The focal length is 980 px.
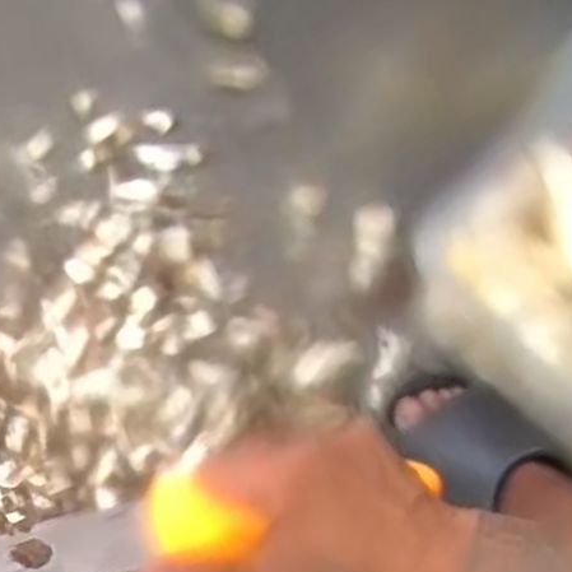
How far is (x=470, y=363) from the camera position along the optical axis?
884mm

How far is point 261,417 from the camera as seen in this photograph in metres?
0.843

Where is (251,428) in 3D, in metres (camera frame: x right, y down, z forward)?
(-0.030, 0.123, 0.833)

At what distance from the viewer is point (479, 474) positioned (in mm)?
818

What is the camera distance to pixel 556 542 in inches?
15.32

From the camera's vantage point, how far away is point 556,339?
82.8 centimetres

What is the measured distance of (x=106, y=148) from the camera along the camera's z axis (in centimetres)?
84.8

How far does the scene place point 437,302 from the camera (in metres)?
0.871

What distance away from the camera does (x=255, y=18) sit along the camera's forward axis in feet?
3.159

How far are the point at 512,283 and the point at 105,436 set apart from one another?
1.170 feet

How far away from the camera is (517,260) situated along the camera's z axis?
81.0 cm

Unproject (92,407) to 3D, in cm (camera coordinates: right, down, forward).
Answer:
(-16.2, 10.1, 80.2)

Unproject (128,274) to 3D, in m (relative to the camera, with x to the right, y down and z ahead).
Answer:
(-0.137, -0.009, 0.849)
